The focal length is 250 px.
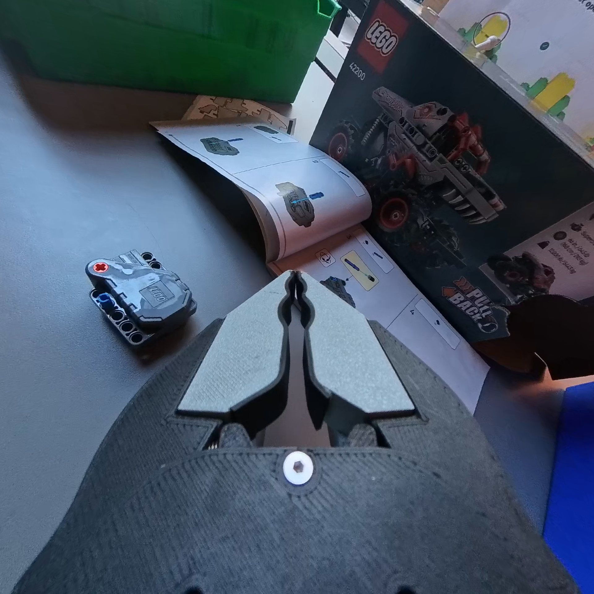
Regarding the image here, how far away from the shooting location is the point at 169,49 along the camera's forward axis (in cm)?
22.5

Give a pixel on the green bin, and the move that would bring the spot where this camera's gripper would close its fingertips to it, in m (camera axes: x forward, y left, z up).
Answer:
(161, 41), offset (0.064, 0.118, 0.208)

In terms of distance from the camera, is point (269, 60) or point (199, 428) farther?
point (269, 60)

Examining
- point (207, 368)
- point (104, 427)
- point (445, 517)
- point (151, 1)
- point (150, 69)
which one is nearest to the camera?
point (445, 517)

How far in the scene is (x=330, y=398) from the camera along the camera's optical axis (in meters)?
0.068

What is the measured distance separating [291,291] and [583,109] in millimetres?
338

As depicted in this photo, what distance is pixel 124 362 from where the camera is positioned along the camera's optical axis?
0.445 feet

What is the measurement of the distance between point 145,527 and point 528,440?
301 millimetres

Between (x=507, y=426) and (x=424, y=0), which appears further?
(x=424, y=0)

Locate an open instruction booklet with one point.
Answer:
[289, 192]

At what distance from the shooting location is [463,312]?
0.234 meters

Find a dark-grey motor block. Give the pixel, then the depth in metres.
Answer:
(138, 297), 0.131 metres

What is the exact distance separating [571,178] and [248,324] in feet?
0.691

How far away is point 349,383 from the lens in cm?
7.2

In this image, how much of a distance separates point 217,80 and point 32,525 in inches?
14.41

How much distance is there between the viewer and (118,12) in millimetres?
189

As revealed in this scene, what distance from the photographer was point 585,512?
172 mm

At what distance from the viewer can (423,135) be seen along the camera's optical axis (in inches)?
7.56

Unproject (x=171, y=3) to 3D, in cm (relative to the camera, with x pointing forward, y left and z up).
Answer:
(19.8, 10.0, 23.3)

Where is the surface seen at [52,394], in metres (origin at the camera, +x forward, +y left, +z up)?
(0.119, 0.117, -0.047)
